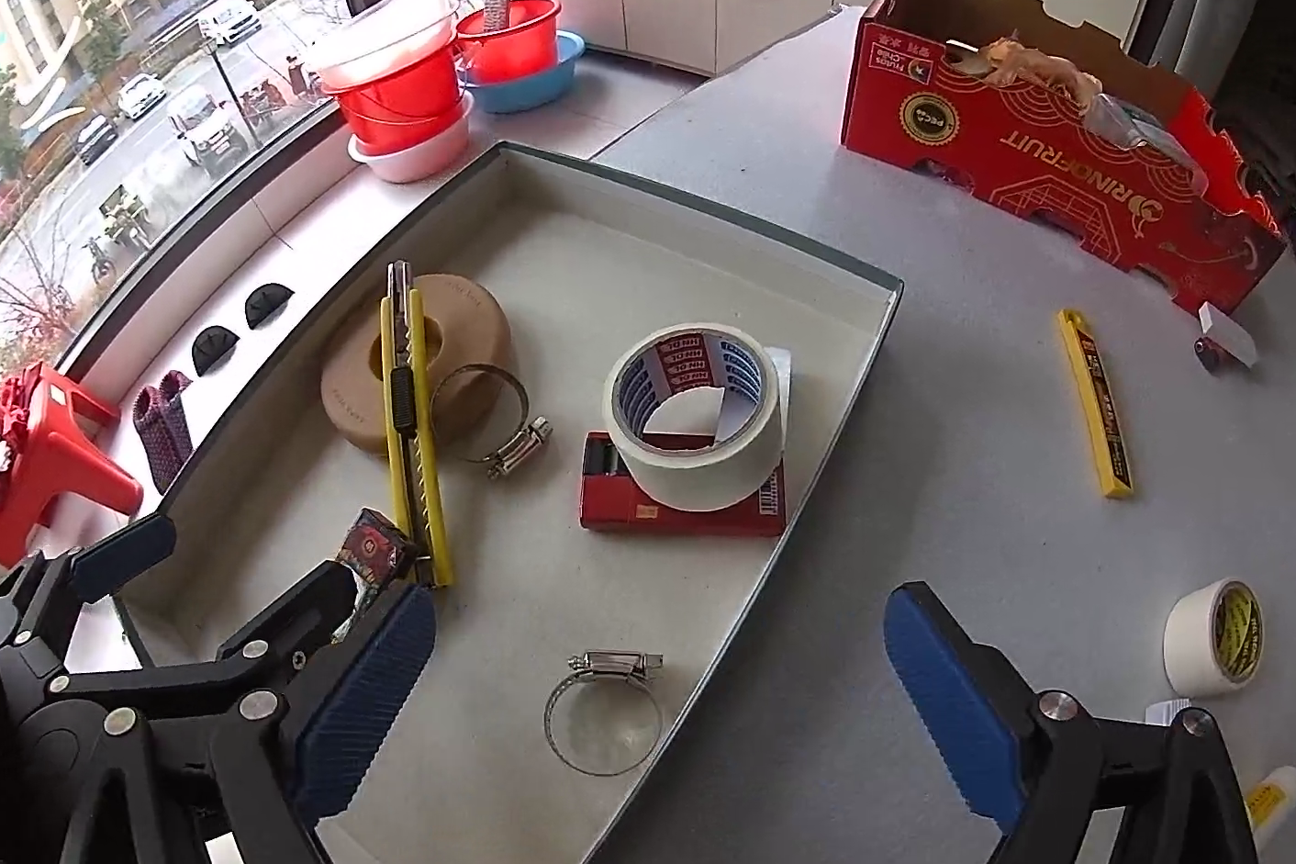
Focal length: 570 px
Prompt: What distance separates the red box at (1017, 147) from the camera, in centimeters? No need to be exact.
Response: 24 cm

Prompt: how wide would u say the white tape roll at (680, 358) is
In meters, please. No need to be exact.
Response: 0.05 m

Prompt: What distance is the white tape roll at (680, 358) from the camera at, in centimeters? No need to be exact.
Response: 18 cm

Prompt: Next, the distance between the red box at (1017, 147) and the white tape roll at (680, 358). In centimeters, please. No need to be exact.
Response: 24 cm

